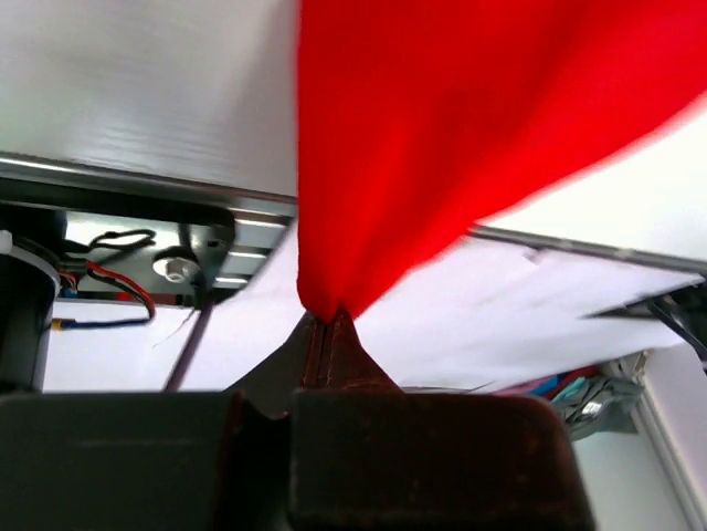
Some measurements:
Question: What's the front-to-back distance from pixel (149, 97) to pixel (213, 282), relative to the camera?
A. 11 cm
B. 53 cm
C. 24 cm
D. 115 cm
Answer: A. 11 cm

